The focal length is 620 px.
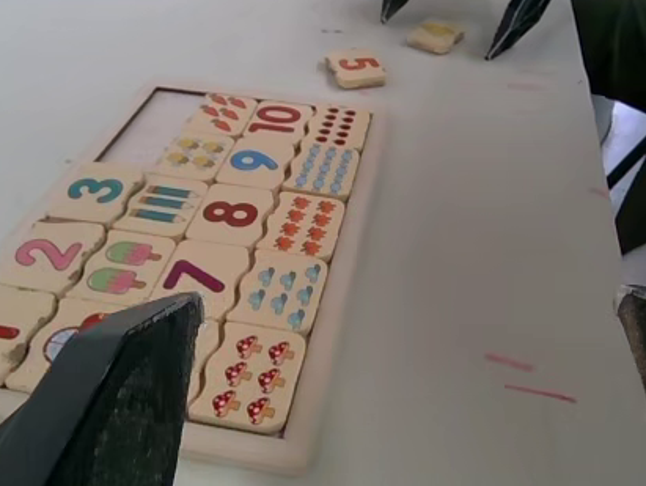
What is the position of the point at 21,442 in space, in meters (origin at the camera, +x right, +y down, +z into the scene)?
(-0.029, 0.019, 0.060)

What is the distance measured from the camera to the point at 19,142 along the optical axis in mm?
283

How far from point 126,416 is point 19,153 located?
23.9cm

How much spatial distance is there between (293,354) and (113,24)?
0.274 metres

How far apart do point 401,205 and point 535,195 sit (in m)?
0.061

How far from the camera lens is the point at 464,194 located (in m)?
0.268

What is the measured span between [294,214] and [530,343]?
4.02 inches

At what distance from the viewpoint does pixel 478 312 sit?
216 mm

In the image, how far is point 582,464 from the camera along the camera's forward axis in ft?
0.567

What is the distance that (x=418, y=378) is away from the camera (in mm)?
194

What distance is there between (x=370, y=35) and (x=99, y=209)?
220 mm

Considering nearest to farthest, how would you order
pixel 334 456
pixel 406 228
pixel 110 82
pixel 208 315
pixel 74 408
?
pixel 74 408 → pixel 334 456 → pixel 208 315 → pixel 406 228 → pixel 110 82

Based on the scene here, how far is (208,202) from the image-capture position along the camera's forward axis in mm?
250

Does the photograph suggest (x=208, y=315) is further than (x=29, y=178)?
No

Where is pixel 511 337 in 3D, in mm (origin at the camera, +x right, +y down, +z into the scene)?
(64, 32, 208)

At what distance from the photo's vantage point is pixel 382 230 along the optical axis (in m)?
0.247

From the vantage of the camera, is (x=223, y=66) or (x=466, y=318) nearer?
(x=466, y=318)

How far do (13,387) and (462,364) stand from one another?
0.136m

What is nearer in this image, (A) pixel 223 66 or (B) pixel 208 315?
(B) pixel 208 315

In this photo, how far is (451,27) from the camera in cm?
38.6

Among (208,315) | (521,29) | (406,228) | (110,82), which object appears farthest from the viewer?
(521,29)

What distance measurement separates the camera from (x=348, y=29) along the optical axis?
393 millimetres

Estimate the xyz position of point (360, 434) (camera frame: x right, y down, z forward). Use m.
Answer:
(0.011, 0.055, 0.178)
